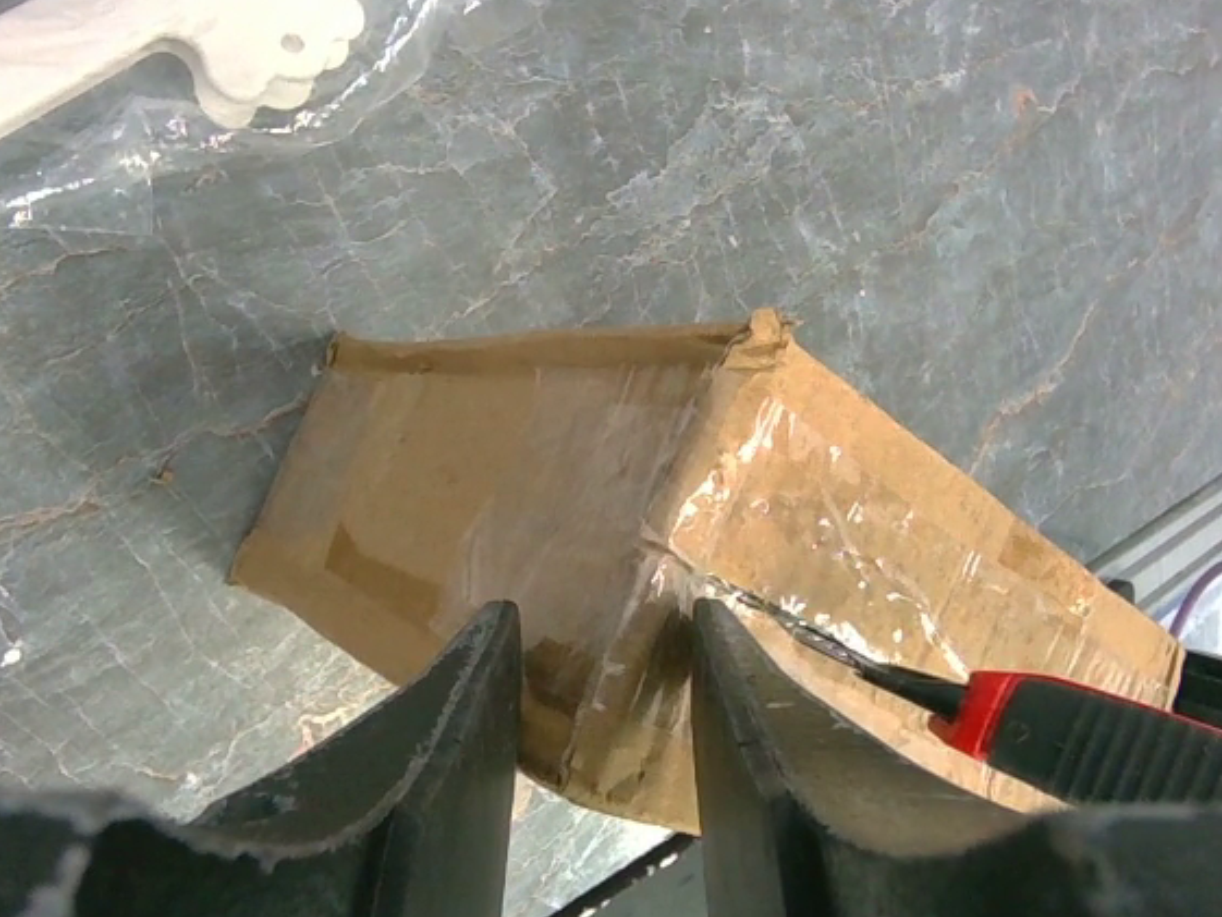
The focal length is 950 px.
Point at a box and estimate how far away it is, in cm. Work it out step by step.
Pixel: (595, 471)
Opposite edges: (571, 797), (844, 382)
Span in the image = sqrt((844 - 571)**2 + (797 - 382)**2) = 497 px
Actual span ~ 7.9 cm
Distance from the camera = focal length * actual span / span in the image = 950 * 7.9 / 497 = 15.1 cm
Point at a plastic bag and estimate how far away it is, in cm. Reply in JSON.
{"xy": [64, 170], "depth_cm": 22.2}
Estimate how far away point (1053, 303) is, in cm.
50.3
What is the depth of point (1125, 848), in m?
0.033
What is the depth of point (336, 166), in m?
0.263
